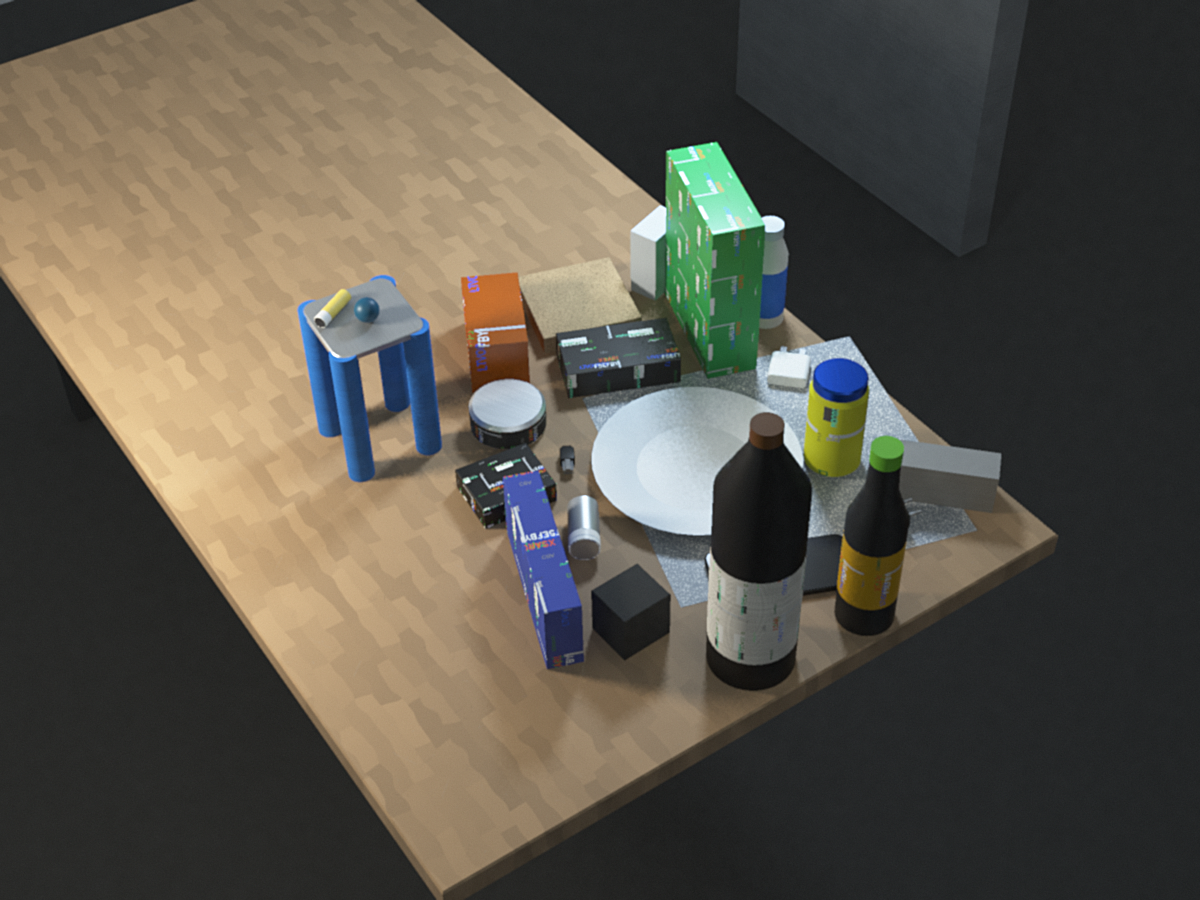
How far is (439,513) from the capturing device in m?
1.846

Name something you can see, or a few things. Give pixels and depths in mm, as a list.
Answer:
- can (507, 414): 1903 mm
- bottle (873, 545): 1626 mm

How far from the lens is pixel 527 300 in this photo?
2.061 m

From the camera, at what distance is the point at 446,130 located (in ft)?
7.743

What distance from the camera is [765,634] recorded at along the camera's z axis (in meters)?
1.613

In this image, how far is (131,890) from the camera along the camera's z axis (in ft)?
8.294

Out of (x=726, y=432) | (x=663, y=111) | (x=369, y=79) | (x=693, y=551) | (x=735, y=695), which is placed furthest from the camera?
(x=663, y=111)

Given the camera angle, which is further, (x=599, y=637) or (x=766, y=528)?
(x=599, y=637)

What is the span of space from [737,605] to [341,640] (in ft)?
1.333

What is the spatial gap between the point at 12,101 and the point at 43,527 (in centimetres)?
89.4

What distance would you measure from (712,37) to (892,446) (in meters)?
2.782

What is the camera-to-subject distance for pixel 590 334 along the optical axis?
1995 millimetres

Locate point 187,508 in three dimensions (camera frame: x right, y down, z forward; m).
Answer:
(-0.440, 0.062, 1.857)

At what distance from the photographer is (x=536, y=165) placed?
2.298 metres

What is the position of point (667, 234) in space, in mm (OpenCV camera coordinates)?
(79, -251, 2032)

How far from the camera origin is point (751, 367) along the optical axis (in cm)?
199.7

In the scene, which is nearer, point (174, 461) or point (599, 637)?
point (599, 637)

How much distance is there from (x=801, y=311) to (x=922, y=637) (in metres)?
0.842
